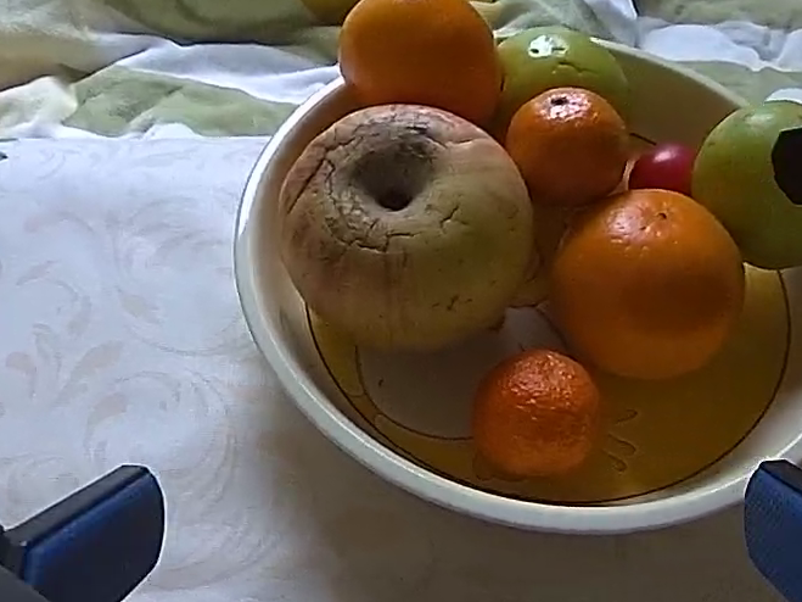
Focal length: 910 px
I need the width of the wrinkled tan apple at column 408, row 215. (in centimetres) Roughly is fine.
7 centimetres
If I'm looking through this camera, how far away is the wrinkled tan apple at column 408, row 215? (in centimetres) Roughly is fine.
23 centimetres
